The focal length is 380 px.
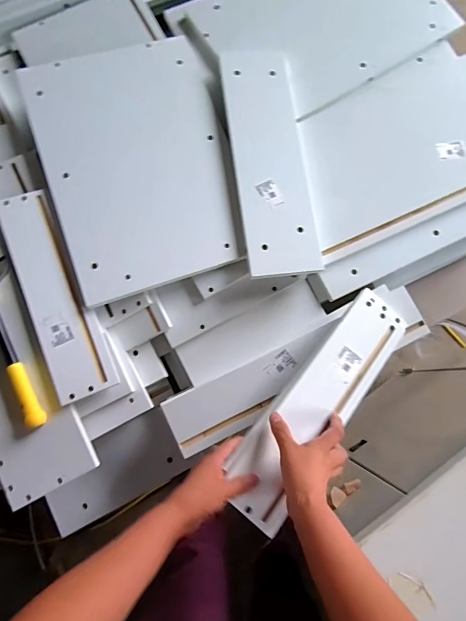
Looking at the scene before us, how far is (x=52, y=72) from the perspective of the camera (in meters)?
0.746

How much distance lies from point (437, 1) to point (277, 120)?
0.489m

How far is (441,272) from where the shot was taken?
957 millimetres

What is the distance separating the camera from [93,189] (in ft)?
2.324

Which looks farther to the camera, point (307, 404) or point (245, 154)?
point (245, 154)

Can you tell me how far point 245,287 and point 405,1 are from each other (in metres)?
0.758

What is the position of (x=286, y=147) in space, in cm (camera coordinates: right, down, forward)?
(10.6, -32.4, 74.8)

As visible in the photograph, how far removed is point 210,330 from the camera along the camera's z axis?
0.730 m

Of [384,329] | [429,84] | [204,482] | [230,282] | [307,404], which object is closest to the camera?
[204,482]

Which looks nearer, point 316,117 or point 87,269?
point 87,269

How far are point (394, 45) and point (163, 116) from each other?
0.538m

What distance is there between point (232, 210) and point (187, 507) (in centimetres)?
50.4

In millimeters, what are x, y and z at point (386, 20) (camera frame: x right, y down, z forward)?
(344, -648, 842)

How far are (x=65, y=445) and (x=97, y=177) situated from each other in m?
0.487

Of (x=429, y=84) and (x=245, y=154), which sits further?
(x=429, y=84)

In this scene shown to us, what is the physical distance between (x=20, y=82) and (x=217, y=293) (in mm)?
565

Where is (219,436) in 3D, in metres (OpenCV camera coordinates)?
(-0.023, 0.219, 0.652)

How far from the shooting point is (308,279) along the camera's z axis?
29.71 inches

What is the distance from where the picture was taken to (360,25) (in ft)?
2.755

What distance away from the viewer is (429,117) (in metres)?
0.799

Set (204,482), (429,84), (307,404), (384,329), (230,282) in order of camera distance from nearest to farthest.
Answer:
(204,482), (307,404), (384,329), (230,282), (429,84)

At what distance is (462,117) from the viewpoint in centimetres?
79.1

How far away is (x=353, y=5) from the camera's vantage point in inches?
33.19
